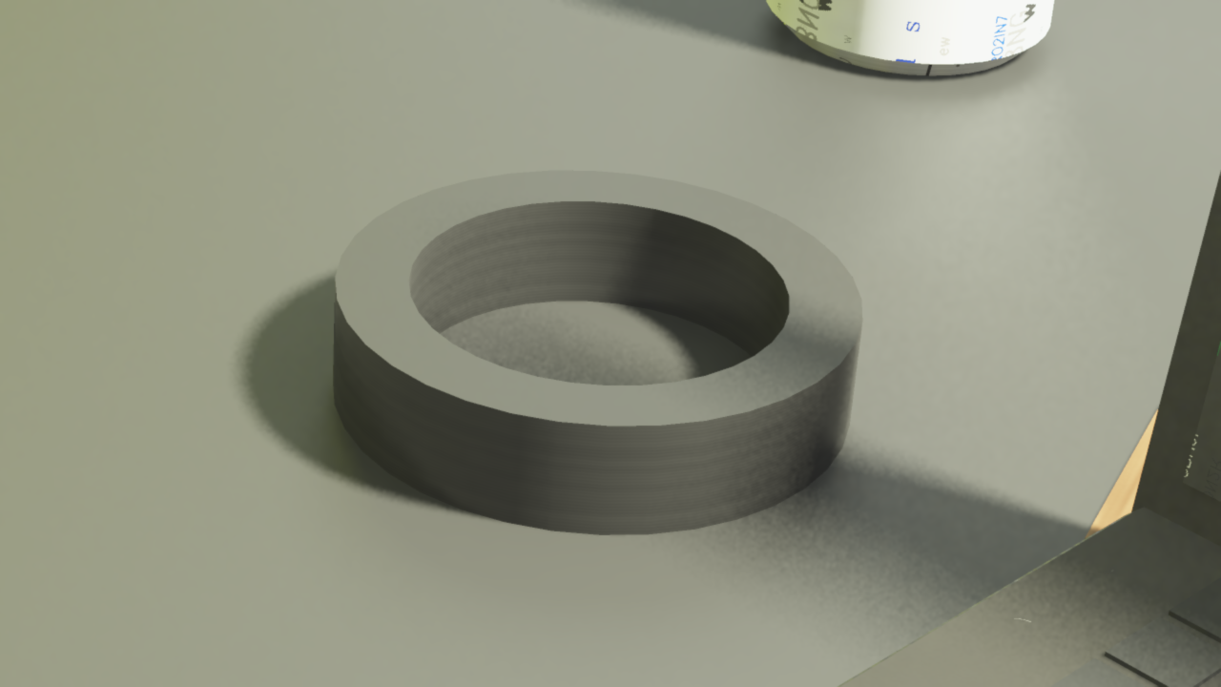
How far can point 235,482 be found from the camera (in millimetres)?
555

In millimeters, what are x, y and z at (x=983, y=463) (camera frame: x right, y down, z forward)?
(74, 24, 579)

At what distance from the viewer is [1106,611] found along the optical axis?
1.688ft

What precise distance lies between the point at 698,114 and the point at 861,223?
64 mm

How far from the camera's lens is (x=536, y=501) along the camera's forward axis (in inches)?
21.46

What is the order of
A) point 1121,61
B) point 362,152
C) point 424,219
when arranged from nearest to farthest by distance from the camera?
1. point 424,219
2. point 362,152
3. point 1121,61

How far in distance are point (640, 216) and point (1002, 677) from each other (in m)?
0.16

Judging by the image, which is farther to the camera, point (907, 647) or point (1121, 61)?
point (1121, 61)

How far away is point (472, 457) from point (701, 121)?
0.609 feet

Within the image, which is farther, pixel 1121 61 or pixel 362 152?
pixel 1121 61

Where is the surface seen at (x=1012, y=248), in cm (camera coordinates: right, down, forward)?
(9.1, -2.1, 66.1)

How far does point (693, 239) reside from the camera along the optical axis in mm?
612

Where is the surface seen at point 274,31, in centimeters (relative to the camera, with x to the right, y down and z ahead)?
(-8.5, -7.9, 73.8)

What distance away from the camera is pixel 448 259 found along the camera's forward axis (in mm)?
603

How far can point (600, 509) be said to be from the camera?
545mm

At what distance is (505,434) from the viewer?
540 millimetres

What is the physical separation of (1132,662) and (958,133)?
238 millimetres

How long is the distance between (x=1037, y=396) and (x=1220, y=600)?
3.72 inches

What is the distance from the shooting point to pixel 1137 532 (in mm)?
537

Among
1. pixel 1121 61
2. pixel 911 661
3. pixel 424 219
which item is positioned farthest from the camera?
pixel 1121 61

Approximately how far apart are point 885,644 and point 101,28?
0.30 meters

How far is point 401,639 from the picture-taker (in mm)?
514

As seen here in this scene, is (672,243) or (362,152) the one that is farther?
(362,152)
